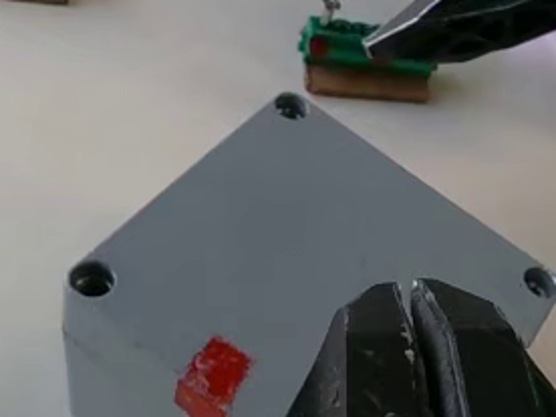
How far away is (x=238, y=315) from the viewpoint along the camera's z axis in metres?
0.14

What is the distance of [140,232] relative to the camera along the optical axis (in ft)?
0.47

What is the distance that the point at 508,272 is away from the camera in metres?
0.16

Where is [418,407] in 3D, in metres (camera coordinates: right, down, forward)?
(0.012, 0.017, 0.067)

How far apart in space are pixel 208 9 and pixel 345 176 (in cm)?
13.7

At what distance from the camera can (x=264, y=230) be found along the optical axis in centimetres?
14.9

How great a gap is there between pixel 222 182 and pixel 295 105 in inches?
1.13

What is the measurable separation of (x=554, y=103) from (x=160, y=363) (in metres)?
0.21

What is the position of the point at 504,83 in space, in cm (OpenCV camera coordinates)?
(8.5, -4.7, 29.4)

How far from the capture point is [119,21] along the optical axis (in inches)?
10.52

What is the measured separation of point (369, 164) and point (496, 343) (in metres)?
0.10

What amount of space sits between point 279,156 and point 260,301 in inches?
1.36

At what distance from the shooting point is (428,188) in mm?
167

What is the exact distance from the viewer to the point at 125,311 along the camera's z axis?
135 mm

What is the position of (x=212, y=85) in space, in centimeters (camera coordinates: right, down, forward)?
(-2.1, -3.9, 26.1)

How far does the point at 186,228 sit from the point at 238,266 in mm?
12

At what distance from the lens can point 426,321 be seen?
81mm

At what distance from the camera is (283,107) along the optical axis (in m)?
0.17
